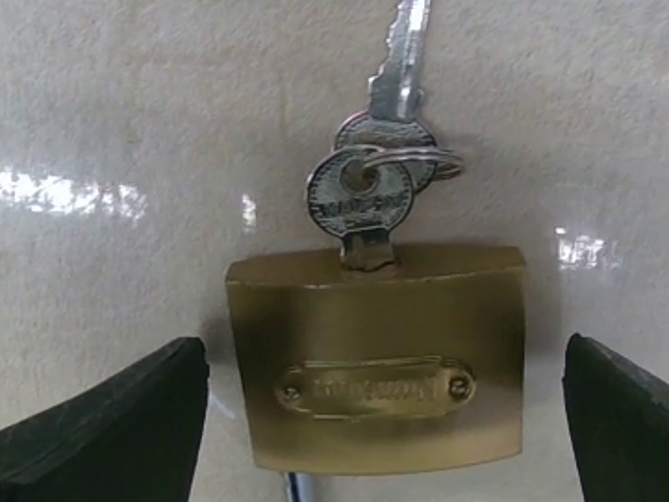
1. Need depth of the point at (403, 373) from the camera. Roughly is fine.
14 centimeters.
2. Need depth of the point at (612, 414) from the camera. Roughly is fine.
11 centimeters.
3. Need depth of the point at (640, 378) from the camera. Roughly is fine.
11 centimeters.
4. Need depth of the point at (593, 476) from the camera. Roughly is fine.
12 centimeters.
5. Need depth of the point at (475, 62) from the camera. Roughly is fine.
13 centimeters.
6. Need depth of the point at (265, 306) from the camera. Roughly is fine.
14 centimeters.
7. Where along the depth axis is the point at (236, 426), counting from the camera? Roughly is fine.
17 centimeters.
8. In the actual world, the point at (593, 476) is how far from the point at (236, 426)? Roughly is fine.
8 centimeters.
